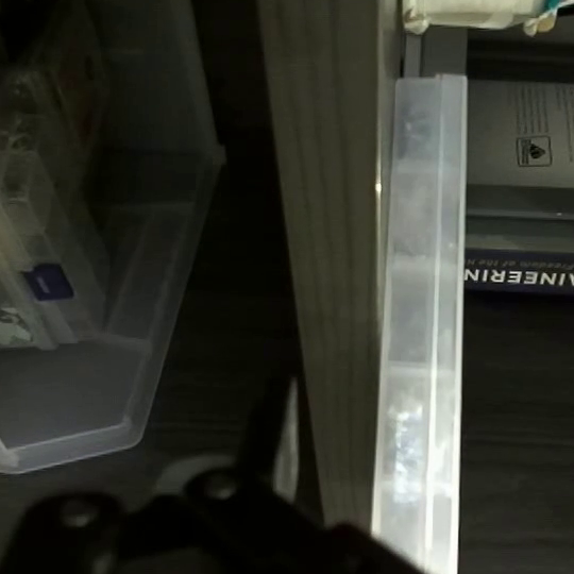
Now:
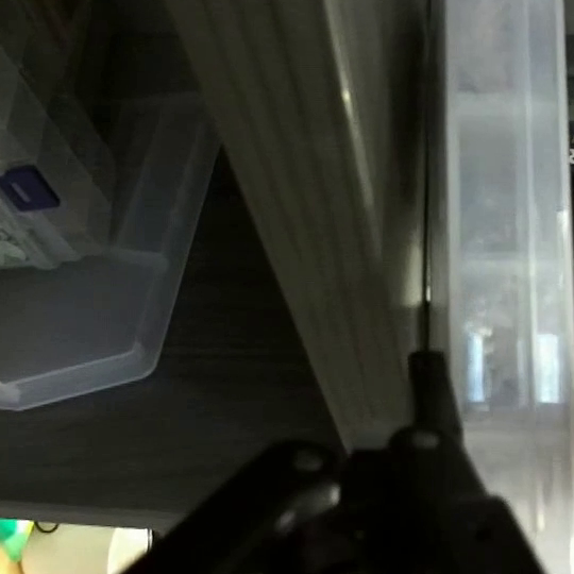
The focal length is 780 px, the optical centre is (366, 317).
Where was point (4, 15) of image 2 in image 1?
[45, 142]
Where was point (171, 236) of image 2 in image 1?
[156, 326]
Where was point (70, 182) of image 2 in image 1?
[80, 276]
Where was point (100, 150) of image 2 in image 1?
[99, 250]
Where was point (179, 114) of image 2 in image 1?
[161, 220]
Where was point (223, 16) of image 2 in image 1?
[315, 206]
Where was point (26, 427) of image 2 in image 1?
[22, 489]
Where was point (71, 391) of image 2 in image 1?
[65, 457]
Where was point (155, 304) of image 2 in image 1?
[142, 384]
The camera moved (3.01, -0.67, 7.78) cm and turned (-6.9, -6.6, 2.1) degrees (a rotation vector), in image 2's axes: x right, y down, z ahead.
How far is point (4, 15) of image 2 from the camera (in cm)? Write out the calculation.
Same point in image 1: (45, 142)
Lens distortion: small
With the camera's turn undone = (45, 142) rotated by (6.9, 6.6, -2.1) degrees = (129, 60)
Shift in x = 129 − 4 = 125 px
Pixels from centre = 129 − 366 = -237 px
Depth = (focal length × move right − pixels from centre × move ahead) ÷ shift = (780 × 3.01 − (-237) × 7.78) ÷ 125 = (2347.8 − (-1843.86)) ÷ 125 = 4191.66 ÷ 125 = 33.5 cm
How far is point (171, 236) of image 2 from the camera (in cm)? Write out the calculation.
Same point in image 1: (156, 326)
Lens distortion: small
With the camera's turn undone = (156, 326) rotated by (6.9, 6.6, -2.1) degrees = (248, 239)
Shift in x = 248 − 171 = 77 px
Pixels from centre = 248 − 366 = -118 px
Depth = (focal length × move right − pixels from centre × move ahead) ÷ shift = (780 × 3.01 − (-118) × 7.78) ÷ 77 = (2347.8 − (-918.04)) ÷ 77 = 3265.84 ÷ 77 = 42.4 cm
